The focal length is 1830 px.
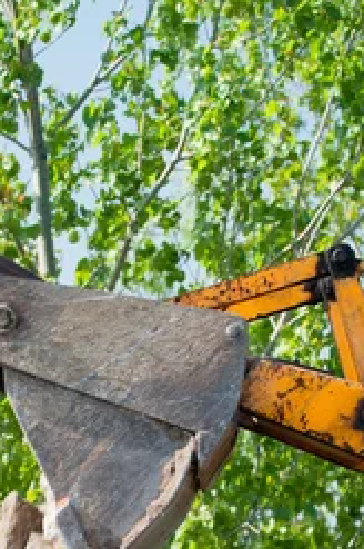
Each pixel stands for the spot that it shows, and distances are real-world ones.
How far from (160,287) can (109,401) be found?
23.3 feet

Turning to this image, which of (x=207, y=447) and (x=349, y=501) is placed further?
(x=349, y=501)

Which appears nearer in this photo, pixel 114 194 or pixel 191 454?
pixel 191 454

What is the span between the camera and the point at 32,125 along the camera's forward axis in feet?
40.9

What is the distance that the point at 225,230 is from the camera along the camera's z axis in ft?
42.5

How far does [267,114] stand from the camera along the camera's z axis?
13034 mm

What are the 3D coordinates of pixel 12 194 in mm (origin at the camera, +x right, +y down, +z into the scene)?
(-1100, -516, 11933)

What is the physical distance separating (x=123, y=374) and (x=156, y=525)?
0.49 m

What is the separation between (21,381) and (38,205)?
6.72 metres

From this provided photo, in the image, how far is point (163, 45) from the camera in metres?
12.3

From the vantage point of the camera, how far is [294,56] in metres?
13.8

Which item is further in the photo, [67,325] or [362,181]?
[362,181]

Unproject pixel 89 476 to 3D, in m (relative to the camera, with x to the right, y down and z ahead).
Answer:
(-0.28, 0.62, 5.62)

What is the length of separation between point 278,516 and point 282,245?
2.17m

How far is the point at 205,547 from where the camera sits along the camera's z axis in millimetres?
11445

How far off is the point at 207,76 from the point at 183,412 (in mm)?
6764

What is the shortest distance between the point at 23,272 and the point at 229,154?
631 cm

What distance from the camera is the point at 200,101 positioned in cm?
1217

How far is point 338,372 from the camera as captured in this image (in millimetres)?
12295

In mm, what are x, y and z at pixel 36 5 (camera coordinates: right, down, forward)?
(-945, -1737, 12062)

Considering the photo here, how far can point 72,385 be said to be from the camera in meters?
5.72
